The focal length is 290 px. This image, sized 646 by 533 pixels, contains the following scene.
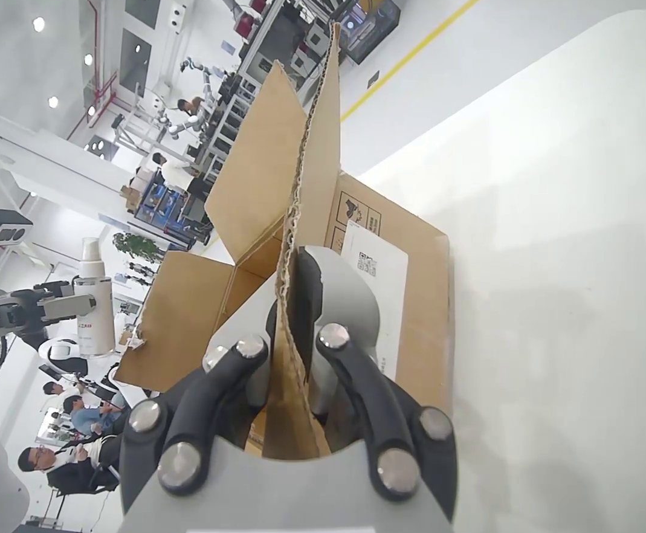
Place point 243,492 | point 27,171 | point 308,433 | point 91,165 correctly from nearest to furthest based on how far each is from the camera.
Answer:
point 243,492
point 308,433
point 27,171
point 91,165

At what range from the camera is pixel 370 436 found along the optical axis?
0.208 ft

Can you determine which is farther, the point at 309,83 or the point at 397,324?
the point at 309,83

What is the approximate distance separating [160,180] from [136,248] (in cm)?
105.0

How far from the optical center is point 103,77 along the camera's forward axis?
4724 millimetres

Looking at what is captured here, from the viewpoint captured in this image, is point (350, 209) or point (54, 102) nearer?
point (350, 209)

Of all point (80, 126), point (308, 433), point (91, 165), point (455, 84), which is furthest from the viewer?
point (80, 126)

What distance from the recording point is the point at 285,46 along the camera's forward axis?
10.532 ft

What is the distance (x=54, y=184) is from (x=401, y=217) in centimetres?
472.7

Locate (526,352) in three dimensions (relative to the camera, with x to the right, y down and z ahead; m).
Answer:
(0.170, 0.074, 0.253)

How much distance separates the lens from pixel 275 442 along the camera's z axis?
0.310ft

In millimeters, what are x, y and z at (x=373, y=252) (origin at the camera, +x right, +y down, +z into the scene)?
(37, -9, 235)

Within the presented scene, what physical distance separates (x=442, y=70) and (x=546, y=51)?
632mm

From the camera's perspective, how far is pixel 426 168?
451mm

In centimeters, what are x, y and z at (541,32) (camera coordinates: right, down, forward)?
(90.5, -95.9, 119.2)

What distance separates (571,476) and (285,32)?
13.113 feet

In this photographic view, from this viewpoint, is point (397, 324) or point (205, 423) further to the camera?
point (397, 324)

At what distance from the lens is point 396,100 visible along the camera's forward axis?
6.461 ft

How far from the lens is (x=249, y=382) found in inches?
3.11

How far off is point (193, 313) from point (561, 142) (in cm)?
49.6

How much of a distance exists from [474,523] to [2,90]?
5.38 m

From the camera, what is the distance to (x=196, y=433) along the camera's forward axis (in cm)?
5.9

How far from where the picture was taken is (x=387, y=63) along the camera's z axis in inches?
90.70
